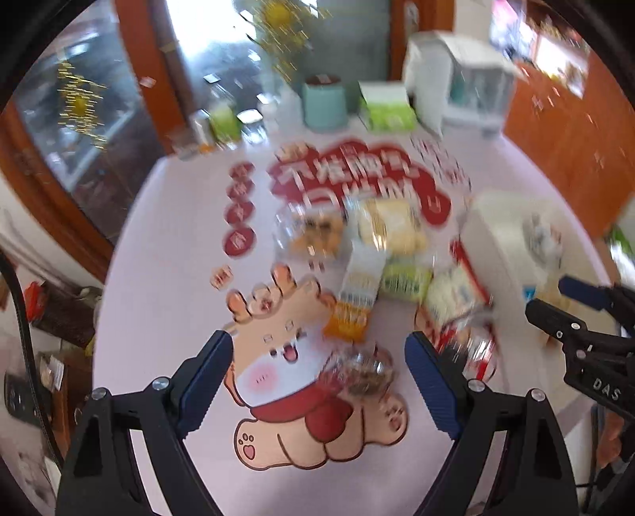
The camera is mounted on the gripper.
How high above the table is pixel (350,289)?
Its height is 3.2 centimeters.
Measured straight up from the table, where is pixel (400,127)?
It's 1.6 centimeters up.
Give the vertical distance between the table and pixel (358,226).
Its height is 3.3 centimeters.
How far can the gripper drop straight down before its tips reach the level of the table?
The drop is 16.2 centimeters.
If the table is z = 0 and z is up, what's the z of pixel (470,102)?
It's 12.6 centimeters up.
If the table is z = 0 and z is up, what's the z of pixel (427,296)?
It's 1.5 centimeters up.
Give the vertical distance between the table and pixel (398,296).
It's 1.5 centimeters up.
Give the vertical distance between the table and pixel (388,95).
Its height is 8.7 centimeters.
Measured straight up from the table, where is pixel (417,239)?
Its height is 3.0 centimeters.
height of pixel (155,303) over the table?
It's 0.0 centimeters up.
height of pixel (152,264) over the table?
It's 0.0 centimeters up.
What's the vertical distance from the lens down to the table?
It's 29.1 centimeters up.
